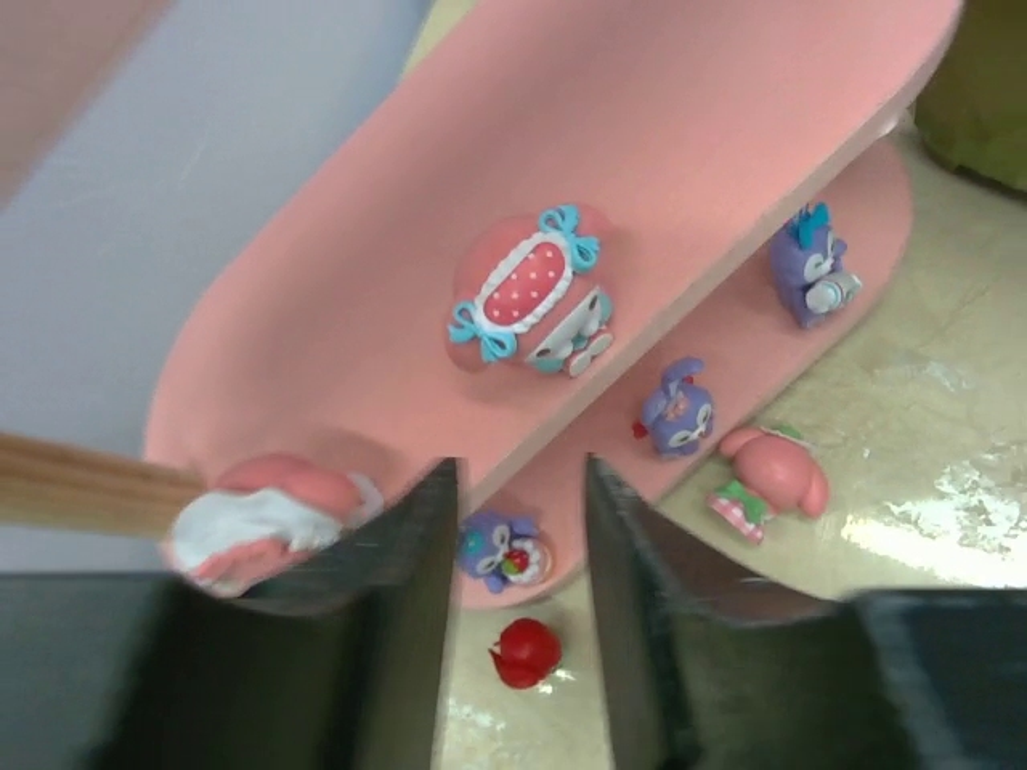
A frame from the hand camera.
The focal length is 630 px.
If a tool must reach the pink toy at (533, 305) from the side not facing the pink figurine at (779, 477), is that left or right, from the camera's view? left
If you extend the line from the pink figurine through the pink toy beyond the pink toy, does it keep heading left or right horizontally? left
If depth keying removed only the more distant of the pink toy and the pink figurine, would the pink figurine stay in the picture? no
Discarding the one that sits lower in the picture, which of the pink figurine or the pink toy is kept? the pink toy
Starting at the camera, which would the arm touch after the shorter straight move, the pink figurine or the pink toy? the pink toy
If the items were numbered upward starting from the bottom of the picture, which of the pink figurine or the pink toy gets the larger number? the pink toy
